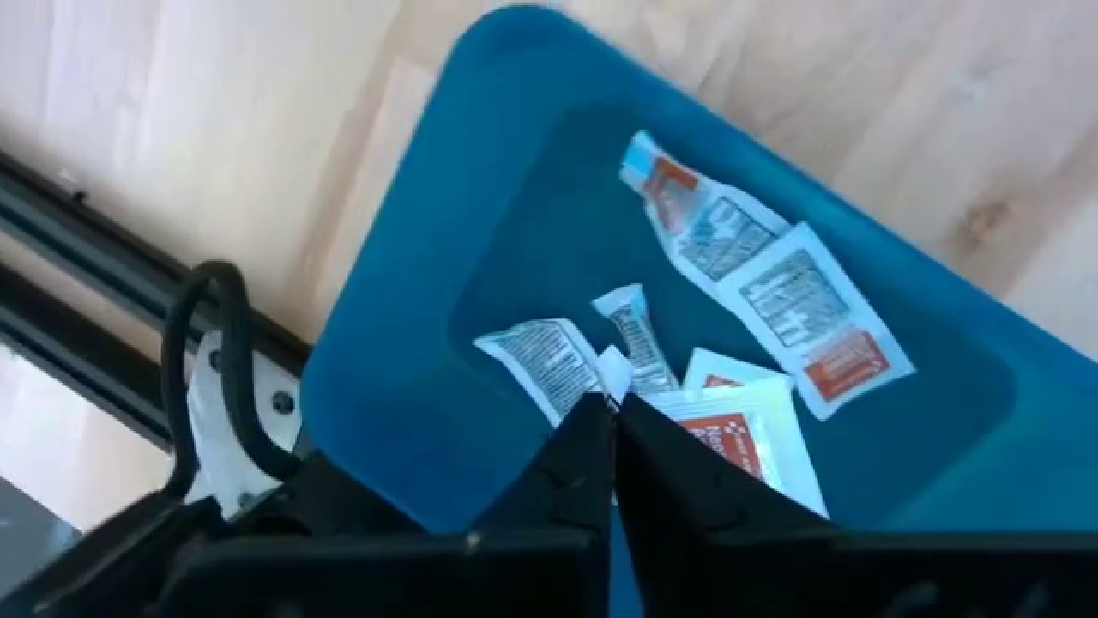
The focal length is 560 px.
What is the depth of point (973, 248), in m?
0.15
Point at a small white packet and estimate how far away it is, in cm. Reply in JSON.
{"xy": [798, 302], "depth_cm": 16.2}
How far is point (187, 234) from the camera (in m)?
0.23
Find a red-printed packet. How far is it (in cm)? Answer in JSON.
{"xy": [742, 419], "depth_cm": 17.5}
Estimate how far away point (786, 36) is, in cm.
15.2
